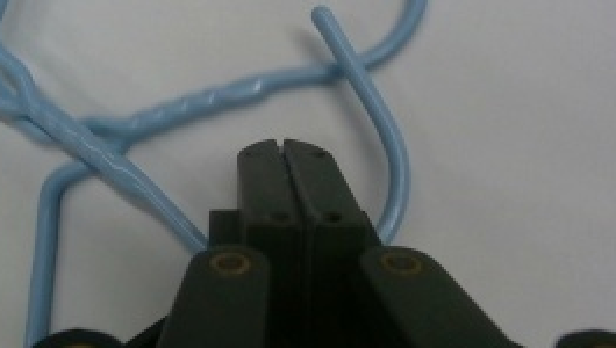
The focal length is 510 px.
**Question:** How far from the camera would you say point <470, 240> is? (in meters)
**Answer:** 0.115 meters

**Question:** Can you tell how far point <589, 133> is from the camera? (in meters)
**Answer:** 0.121 meters

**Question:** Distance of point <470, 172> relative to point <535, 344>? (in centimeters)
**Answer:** 3.7 centimeters

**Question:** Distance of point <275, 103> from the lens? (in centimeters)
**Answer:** 11.8 centimeters

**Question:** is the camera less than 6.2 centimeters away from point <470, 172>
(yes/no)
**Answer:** No

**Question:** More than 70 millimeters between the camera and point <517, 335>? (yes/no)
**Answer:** Yes

